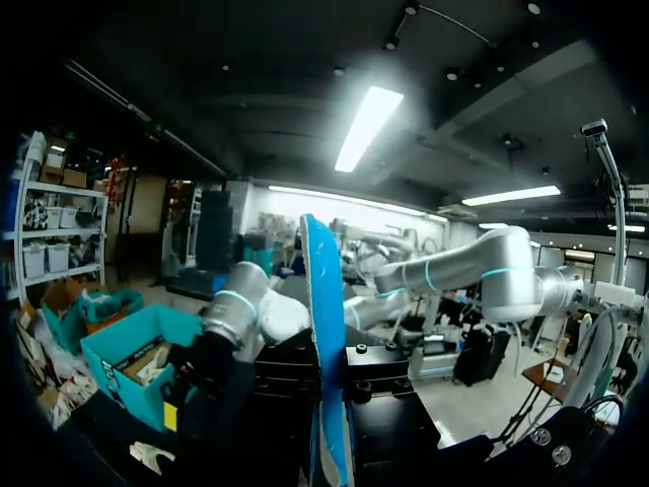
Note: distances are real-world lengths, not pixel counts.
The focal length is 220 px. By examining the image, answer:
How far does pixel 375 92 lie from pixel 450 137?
4.233 feet

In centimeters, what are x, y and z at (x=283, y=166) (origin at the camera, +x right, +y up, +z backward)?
(-107.8, 187.9, -456.2)

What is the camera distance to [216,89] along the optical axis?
75.54 inches

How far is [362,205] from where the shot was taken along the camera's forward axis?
196.25 inches

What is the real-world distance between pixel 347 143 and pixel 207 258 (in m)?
2.024

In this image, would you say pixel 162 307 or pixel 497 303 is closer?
pixel 497 303

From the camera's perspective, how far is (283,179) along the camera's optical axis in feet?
14.992

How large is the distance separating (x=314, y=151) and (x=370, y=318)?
12.805 ft

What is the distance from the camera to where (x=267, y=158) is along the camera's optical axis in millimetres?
4405

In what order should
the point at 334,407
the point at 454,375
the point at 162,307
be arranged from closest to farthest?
the point at 334,407
the point at 162,307
the point at 454,375

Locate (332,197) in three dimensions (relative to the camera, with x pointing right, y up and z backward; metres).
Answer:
(0.033, 1.224, -4.958)

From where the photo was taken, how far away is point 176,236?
11.061 feet

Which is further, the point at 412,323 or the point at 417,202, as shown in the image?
the point at 417,202

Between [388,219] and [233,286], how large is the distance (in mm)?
4930

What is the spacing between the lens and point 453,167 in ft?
9.984

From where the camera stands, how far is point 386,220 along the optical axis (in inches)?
196.15

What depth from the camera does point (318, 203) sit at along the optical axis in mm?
4954
